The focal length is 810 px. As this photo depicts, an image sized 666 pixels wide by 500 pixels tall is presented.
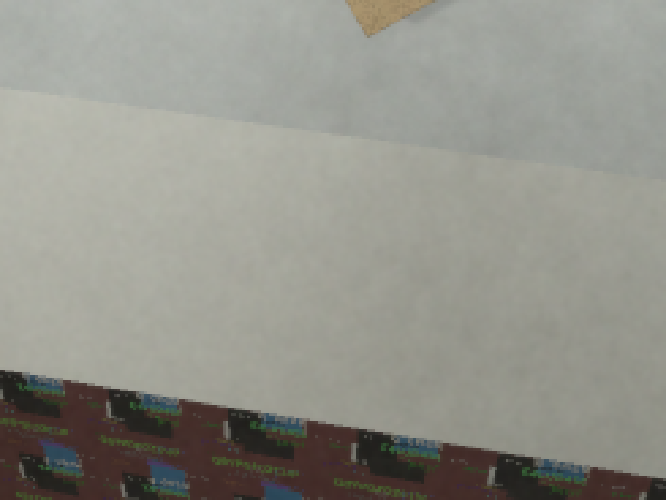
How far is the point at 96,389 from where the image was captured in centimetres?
145.9

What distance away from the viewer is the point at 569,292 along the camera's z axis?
17.77 inches

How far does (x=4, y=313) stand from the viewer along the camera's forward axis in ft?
1.75

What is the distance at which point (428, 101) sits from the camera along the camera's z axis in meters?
0.40

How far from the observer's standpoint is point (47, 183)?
0.47 meters
